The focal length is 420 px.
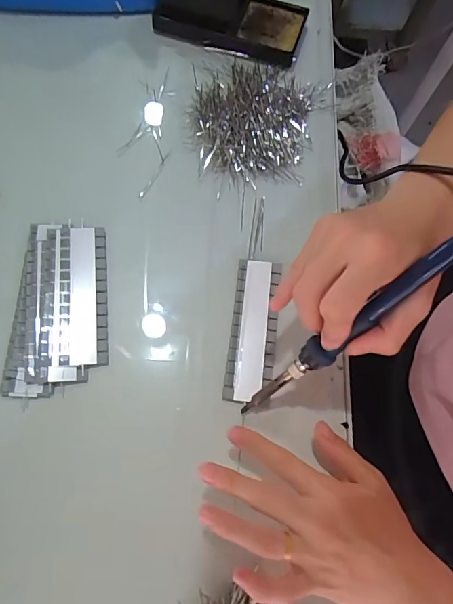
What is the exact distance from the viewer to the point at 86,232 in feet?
1.245

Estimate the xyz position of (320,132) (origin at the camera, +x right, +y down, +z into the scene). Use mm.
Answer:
(98, -179, 460)

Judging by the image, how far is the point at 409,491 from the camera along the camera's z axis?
15.62 inches

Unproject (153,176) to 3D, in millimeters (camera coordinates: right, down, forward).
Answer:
(-73, -124, 420)

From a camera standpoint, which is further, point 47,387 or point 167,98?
point 167,98

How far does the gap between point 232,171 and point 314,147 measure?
3.80 inches

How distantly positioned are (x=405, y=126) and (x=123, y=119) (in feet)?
3.186

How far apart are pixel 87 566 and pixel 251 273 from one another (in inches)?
11.13

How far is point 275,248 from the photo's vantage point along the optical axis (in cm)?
39.1

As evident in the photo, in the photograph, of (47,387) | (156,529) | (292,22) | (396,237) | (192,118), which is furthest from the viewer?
(292,22)

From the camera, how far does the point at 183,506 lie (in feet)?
1.236

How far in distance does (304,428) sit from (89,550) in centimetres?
20.8

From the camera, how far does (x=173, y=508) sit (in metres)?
0.375

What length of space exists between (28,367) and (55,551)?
0.155 meters

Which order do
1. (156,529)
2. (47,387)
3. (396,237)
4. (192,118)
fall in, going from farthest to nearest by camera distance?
(192,118), (156,529), (47,387), (396,237)

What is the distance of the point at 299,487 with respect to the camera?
0.929 feet

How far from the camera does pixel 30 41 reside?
45.8 centimetres

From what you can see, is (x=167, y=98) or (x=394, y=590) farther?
(x=167, y=98)

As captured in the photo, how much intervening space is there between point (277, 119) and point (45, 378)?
336 millimetres

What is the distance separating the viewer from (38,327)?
34.0cm

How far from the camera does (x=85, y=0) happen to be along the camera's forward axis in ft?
1.530

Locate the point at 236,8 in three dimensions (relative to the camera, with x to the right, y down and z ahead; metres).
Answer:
(0.009, -0.332, 0.493)

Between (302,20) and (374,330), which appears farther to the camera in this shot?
(302,20)
